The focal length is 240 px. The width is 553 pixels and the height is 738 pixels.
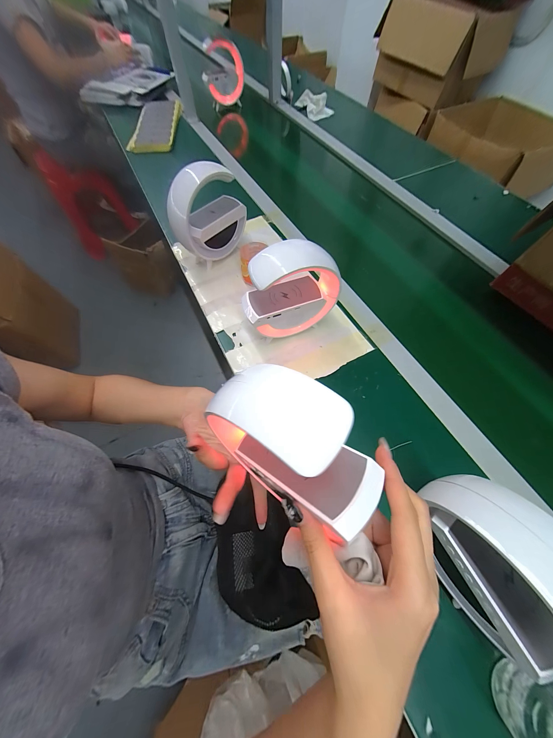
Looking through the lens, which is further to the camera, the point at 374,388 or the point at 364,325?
the point at 364,325

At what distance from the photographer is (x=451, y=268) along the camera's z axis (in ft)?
1.893

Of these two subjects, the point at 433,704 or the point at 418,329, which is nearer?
the point at 433,704

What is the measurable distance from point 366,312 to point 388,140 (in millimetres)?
942

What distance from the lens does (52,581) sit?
0.573ft

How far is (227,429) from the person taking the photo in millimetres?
242

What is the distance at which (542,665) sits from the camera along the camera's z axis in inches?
7.45

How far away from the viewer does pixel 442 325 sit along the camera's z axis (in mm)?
549

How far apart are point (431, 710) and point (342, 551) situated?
0.245 metres

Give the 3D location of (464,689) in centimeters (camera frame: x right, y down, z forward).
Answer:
(19.3, 33.0, 24.6)

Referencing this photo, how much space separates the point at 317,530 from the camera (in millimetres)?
163

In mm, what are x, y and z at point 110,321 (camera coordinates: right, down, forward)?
(-1323, -377, 1899)

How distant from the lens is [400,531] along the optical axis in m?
0.152

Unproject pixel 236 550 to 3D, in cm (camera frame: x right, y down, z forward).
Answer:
(-6.8, 30.7, 40.3)

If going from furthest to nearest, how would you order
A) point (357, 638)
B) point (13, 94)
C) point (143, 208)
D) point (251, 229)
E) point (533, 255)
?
1. point (143, 208)
2. point (13, 94)
3. point (251, 229)
4. point (533, 255)
5. point (357, 638)

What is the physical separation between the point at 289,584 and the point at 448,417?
0.368 metres

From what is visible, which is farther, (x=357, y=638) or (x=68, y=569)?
(x=68, y=569)

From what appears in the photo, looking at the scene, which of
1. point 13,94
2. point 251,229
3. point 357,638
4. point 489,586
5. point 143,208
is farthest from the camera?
point 143,208

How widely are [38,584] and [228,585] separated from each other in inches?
12.38

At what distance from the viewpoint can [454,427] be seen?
363mm

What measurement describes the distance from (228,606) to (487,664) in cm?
33.8

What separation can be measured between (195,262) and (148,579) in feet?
1.814

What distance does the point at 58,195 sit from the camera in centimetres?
129.9
